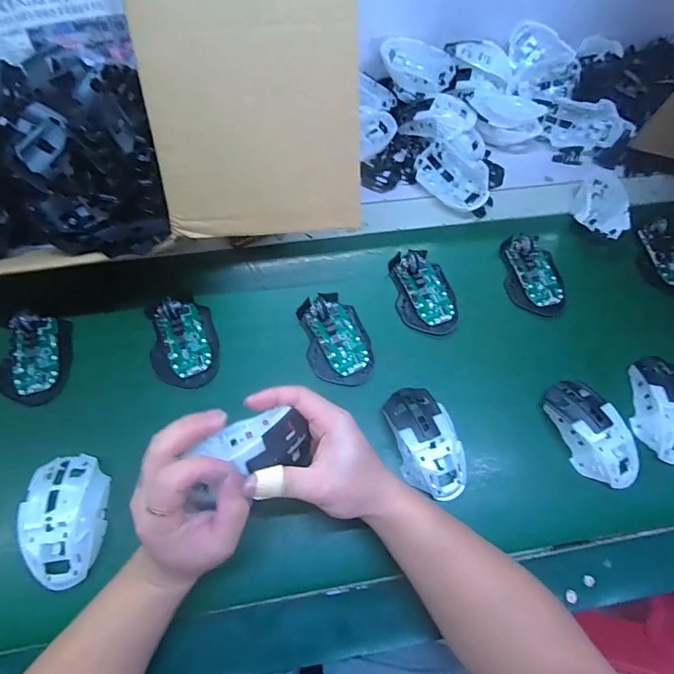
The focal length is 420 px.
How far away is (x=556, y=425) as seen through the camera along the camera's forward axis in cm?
46.1

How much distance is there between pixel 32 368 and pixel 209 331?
0.192 m

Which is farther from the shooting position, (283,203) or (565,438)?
(565,438)

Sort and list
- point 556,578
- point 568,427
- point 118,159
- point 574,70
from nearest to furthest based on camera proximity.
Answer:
point 118,159 < point 556,578 < point 568,427 < point 574,70

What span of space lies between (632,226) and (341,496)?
525 mm

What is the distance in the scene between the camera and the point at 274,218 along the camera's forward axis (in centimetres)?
39.6

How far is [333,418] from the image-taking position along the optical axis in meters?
0.347

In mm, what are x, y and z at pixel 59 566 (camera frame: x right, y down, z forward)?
(-253, 209, 383)

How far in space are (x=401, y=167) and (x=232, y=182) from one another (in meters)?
0.315

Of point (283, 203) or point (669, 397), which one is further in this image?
point (669, 397)

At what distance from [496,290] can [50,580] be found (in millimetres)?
564

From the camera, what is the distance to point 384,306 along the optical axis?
1.719ft

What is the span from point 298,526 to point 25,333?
14.63 inches

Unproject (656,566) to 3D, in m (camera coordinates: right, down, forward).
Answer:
(0.311, 0.224, 0.409)

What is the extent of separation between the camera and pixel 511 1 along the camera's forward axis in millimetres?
644

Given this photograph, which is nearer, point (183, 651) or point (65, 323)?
point (183, 651)

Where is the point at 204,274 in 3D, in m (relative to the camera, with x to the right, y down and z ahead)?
(-0.176, -0.082, 0.557)

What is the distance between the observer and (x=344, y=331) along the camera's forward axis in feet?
1.639

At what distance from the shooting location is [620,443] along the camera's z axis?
43.1 centimetres

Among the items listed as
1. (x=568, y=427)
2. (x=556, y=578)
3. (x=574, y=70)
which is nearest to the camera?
(x=556, y=578)

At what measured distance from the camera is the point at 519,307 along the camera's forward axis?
0.533 m

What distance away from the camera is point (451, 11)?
0.627 meters

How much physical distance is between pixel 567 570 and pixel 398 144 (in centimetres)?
57.3
